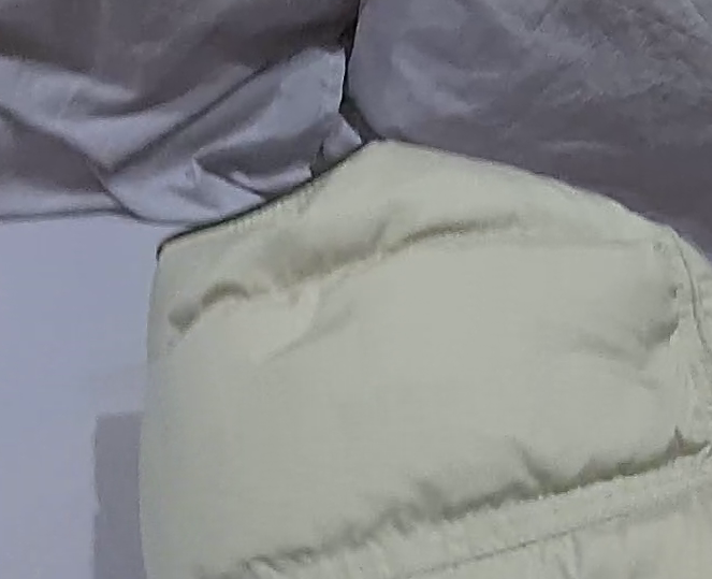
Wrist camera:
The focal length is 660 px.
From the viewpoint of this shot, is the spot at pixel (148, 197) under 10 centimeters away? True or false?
False.

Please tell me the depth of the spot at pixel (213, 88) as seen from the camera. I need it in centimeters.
35.1 centimeters.

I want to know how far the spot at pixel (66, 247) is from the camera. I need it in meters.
0.300 meters.

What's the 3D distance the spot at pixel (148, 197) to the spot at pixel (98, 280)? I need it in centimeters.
7.0 centimeters.

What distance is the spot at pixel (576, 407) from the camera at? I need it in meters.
0.133 meters.

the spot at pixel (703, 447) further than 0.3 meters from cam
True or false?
False.

